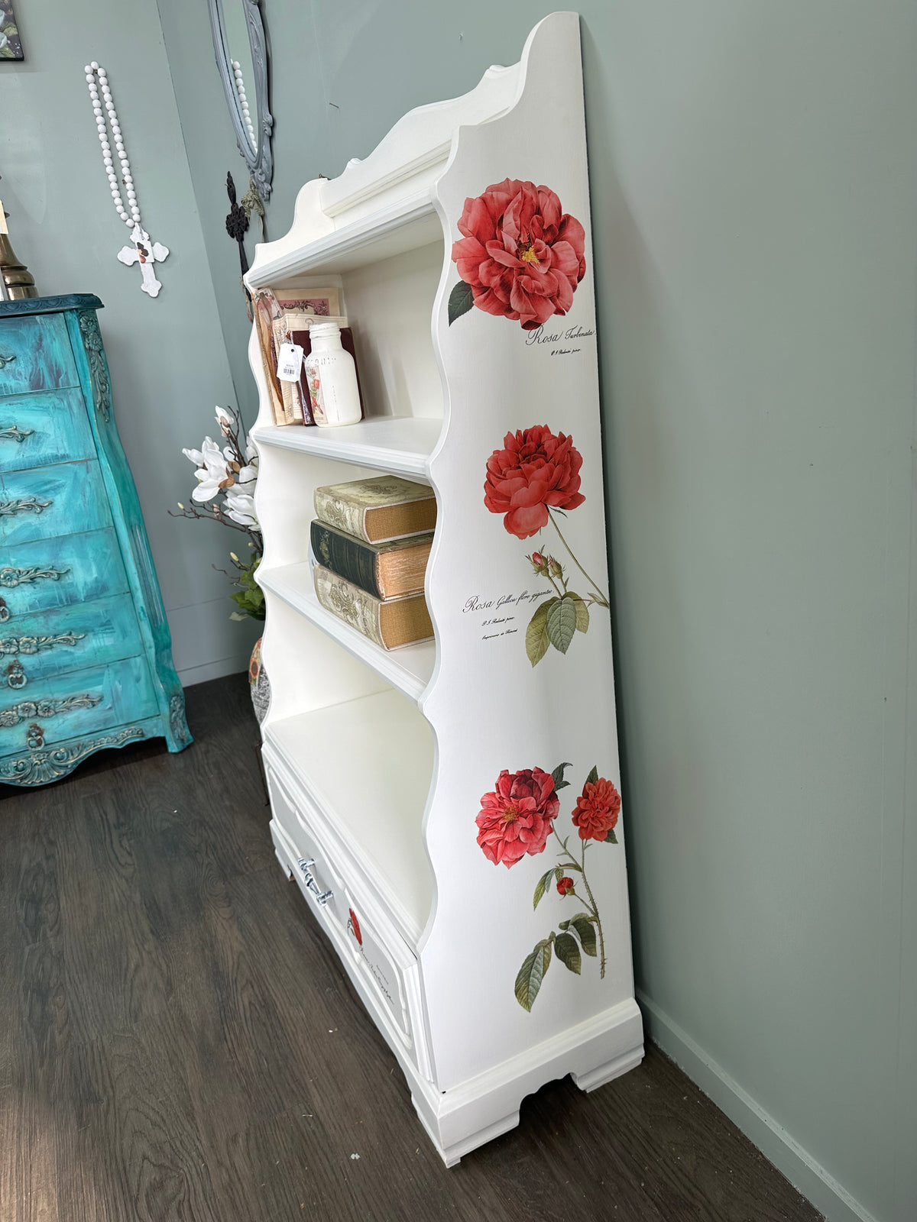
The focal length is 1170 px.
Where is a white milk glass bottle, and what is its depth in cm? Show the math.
Position in the image: (332, 378)
Opposite edges: (322, 323), (338, 425)
Size in the image = √((338 − 322)² + (425 − 323)²) = 103 px
Actual size ≈ 16.2 cm
Depth = focal length × actual size ÷ size in the image = 1170 × 16.2 ÷ 103 = 184.0 cm
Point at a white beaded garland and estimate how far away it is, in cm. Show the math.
Position in the image: (107, 143)
Opposite edges: (92, 61), (132, 229)
Size in the image = √((132 − 92)² + (229 − 61)²) = 173 px
Actual size ≈ 43.0 cm
Depth = focal length × actual size ÷ size in the image = 1170 × 43.0 ÷ 173 = 290.8 cm
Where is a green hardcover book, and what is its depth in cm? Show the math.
Position in the image: (378, 507)
Opposite edges: (315, 505), (435, 510)
Size in the image = √((435 − 315)² + (510 − 505)²) = 120 px
Actual size ≈ 17.3 cm
Depth = focal length × actual size ÷ size in the image = 1170 × 17.3 ÷ 120 = 168.7 cm
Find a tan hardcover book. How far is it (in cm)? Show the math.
Position in the image: (374, 611)
Opposite edges: (315, 586), (431, 635)
Size in the image = √((431 − 315)² + (635 − 586)²) = 126 px
Actual size ≈ 17.6 cm
Depth = focal length × actual size ÷ size in the image = 1170 × 17.6 ÷ 126 = 163.4 cm
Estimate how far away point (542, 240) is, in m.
1.388
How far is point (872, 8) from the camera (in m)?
1.103
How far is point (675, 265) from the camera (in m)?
1.351
